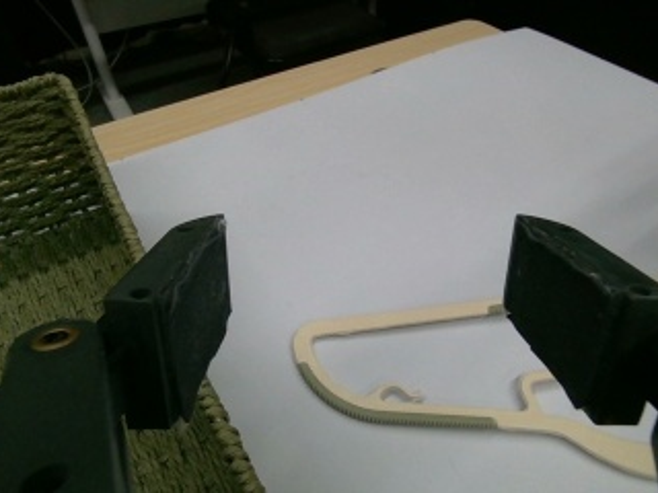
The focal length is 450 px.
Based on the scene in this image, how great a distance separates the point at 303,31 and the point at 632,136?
2.856 ft

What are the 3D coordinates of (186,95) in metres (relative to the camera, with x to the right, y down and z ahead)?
(-0.534, -0.566, 1.682)

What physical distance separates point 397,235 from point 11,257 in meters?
0.292

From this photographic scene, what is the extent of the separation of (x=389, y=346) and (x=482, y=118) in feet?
1.000

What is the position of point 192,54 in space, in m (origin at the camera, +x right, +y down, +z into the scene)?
(-0.581, -0.817, 1.907)

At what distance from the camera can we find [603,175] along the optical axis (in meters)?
0.418

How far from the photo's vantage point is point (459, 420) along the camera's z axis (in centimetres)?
25.7

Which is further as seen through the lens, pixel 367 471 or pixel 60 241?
pixel 60 241

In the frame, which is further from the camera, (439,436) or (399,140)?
(399,140)

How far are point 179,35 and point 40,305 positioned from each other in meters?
2.017

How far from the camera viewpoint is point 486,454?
24.9 cm

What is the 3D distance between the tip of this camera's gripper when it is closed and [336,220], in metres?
0.266

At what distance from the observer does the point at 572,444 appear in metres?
0.253

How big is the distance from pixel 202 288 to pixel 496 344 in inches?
10.12

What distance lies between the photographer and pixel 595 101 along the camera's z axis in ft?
1.662

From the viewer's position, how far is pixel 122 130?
0.490 metres

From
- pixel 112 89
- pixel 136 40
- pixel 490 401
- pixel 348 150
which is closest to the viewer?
pixel 490 401

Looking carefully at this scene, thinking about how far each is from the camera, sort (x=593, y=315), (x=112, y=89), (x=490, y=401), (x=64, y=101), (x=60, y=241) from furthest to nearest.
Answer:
(x=112, y=89) > (x=60, y=241) > (x=64, y=101) > (x=490, y=401) > (x=593, y=315)

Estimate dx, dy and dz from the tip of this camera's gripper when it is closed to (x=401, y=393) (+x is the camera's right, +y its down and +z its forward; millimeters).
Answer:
(37, 95, 164)

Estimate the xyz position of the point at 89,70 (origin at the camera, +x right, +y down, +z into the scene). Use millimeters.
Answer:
(-875, -643, 1646)

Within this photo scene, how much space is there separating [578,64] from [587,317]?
619 millimetres

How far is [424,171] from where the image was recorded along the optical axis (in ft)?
1.373

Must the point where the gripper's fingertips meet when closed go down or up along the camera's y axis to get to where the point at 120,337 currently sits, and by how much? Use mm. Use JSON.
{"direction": "down", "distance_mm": 19}

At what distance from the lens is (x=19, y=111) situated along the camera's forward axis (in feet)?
0.938

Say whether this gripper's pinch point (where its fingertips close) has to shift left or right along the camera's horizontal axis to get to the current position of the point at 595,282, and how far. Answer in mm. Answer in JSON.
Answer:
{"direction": "right", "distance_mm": 37}

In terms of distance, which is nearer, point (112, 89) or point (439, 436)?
point (439, 436)

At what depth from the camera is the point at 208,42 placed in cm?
198.5
